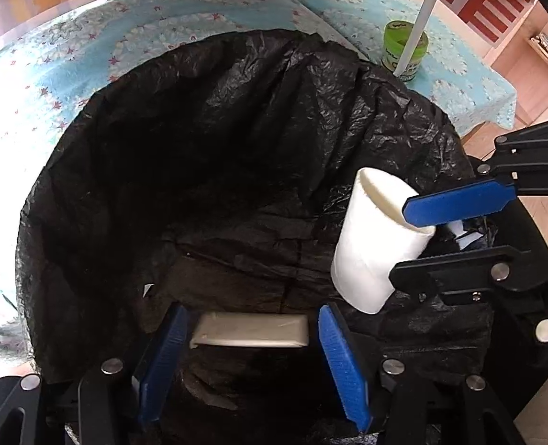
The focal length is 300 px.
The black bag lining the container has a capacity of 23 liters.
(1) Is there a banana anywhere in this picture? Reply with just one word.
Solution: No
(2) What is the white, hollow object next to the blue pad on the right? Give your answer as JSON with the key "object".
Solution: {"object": "cup"}
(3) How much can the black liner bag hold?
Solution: The black liner bag can hold 23 liters.
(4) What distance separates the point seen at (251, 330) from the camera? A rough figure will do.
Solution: Estimated at 11 cm.
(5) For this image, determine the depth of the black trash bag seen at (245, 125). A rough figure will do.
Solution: Close to 17 cm.
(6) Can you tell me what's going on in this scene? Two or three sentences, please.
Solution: A round container lined with a wrinkled black plastic bag fills most of the view, with black gripper fingers with blue pads reaching in from the edges. A white cup is beside the fingers on the right, and a flat beige item lies between the ones at the bottom. Behind the container is a pale blue patterned surface with a small green container on it.
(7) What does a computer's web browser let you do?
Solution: A web browser lets you open and view websites on the internet.
